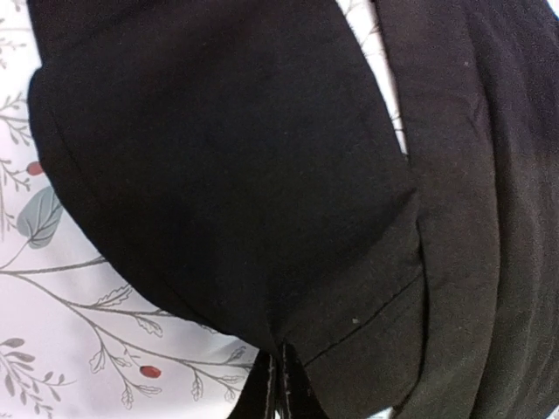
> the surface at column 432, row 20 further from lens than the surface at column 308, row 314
Yes.
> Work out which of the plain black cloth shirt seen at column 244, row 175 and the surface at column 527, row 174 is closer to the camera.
The plain black cloth shirt seen at column 244, row 175.
